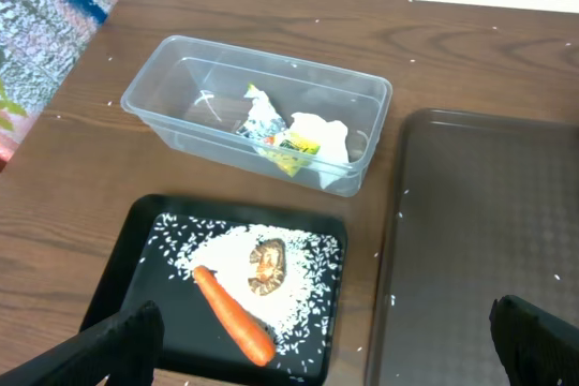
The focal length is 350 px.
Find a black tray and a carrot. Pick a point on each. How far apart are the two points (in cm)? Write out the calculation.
Black tray: pixel (202, 353), depth ≈ 38.2 cm
Carrot: pixel (252, 339), depth ≈ 36.3 cm
Difference in the image plane ≈ 6.5 cm
Depth difference = 38.2 - 36.3 = 1.9 cm
Straight-line distance = sqrt(difference in the image plane^2 + depth difference^2) = sqrt(6.5^2 + 1.9^2) = 6.8 cm
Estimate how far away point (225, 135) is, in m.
0.395
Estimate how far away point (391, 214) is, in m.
0.440
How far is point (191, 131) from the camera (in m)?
0.419
